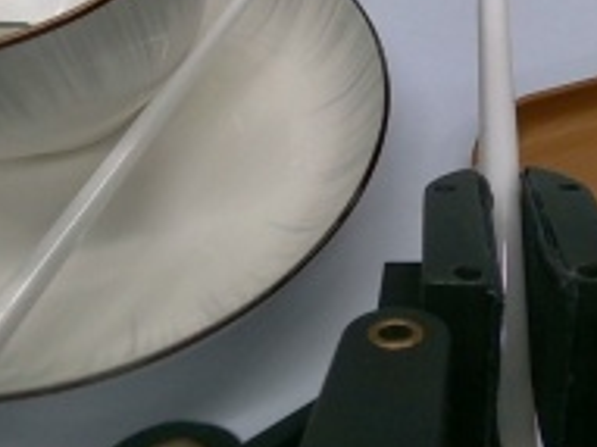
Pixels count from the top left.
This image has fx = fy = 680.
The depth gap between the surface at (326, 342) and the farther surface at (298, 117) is 3.6 cm.
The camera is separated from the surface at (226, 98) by 23.2 cm.
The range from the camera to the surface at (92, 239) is 20.7 cm.
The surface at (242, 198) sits 20.9 cm from the camera.
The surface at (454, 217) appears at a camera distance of 8.8 cm.
